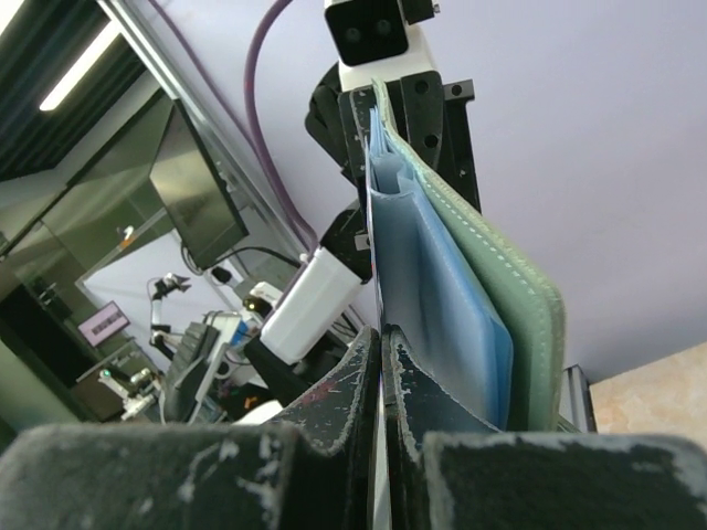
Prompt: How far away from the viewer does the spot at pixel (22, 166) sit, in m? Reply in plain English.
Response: 4.2 m or so.

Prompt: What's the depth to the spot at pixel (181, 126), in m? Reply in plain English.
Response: Around 0.7 m.

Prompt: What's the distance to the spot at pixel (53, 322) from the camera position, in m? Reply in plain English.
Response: It's roughly 4.6 m from the lens.

